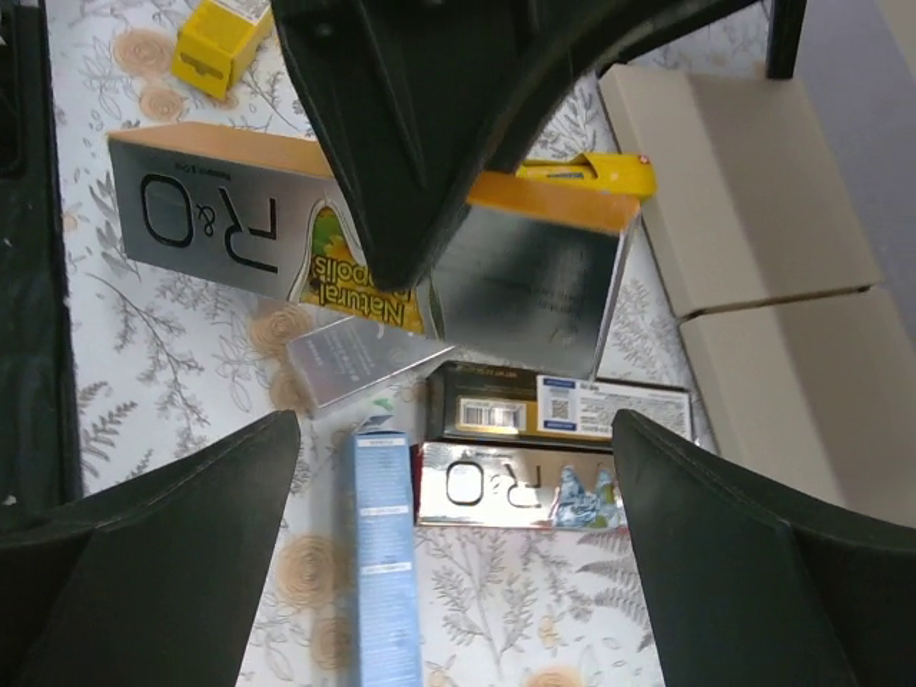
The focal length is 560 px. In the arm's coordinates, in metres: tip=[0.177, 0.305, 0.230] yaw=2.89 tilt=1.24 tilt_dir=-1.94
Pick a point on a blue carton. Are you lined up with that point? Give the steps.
Blue carton: at (387, 614)
Spot straight below the gripper: (350, 490)
Gap right in the picture ≈ 0.023 m
Gap up in the picture ≈ -0.063 m
Picture right, in the arm's axes = (cos(yaw), sin(yaw)) = (cos(2.89), sin(2.89)) = (-0.969, 0.249)
Picture up, in the arm's axes = (-sin(yaw), cos(yaw)) = (-0.249, -0.969)
Move = gap right × picture right + gap up × picture up = 0.023 × (-0.969, 0.249) + (-0.063) × (-0.249, -0.969) = (-0.007, 0.067) m
New position = tip + move = (0.177, 0.305) + (-0.007, 0.067) = (0.170, 0.372) m
Length of the move = √((-0.007)² + 0.067²) = 0.067 m
Lined up (within 0.02 m)? 0.067 ≥ 0.02, so no
